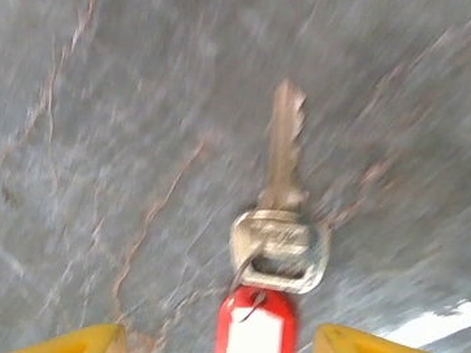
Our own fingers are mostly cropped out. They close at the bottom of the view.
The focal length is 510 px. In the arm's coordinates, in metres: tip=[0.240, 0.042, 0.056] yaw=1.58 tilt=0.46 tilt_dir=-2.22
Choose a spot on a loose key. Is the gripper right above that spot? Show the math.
Loose key: pixel (285, 154)
Going straight down, the gripper lands at: (282, 261)
Error right in the image ≈ 0.000 m
Error up in the image ≈ 0.028 m
Image right, in the arm's axes = (cos(yaw), sin(yaw)) = (cos(1.58), sin(1.58)) = (-0.009, 1.000)
Image up, in the arm's axes = (-sin(yaw), cos(yaw)) = (-1.000, -0.009)
Move = error right × image right + error up × image up = 0.000 × (-0.009, 1.000) + 0.028 × (-1.000, -0.009) = (-0.028, 0.000) m
New position = tip + move = (0.240, 0.042) + (-0.028, 0.000) = (0.212, 0.042) m
Distance to move = √((-0.028)² + 0.000²) = 0.028 m
Lined up (within 0.02 m)? 0.028 ≥ 0.02, so no
